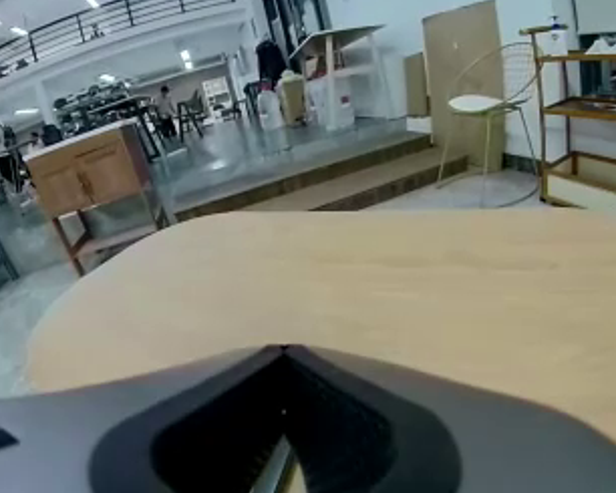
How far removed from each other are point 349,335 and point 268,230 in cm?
31.4

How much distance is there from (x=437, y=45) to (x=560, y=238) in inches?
77.30

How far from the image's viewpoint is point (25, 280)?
1.71m

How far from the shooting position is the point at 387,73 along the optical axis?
7.338 feet

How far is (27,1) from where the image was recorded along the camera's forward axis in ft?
7.88

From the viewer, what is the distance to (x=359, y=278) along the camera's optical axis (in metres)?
0.41

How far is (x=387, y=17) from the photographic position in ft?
6.62

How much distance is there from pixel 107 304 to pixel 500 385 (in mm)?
543

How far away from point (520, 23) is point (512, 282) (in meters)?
1.69

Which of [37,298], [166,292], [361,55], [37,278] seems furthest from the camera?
[361,55]

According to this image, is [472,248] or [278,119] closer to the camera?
[472,248]

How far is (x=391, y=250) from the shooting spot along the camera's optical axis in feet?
1.47

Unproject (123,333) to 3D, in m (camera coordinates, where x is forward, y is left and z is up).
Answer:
(0.385, 0.256, -0.130)

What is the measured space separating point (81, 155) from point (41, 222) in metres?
0.93

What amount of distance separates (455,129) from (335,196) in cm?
100.1

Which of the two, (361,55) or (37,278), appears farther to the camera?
(361,55)

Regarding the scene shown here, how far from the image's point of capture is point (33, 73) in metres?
3.03

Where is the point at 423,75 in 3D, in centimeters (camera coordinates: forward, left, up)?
(196.8, -89.2, 124.7)

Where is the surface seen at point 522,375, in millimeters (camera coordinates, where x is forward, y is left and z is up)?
(232, -185, -117)

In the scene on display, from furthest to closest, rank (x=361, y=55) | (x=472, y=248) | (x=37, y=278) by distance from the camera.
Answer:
(x=361, y=55), (x=37, y=278), (x=472, y=248)

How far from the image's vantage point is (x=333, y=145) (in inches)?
84.78

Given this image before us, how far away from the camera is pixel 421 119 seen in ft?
6.98

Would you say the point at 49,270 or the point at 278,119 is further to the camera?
the point at 278,119
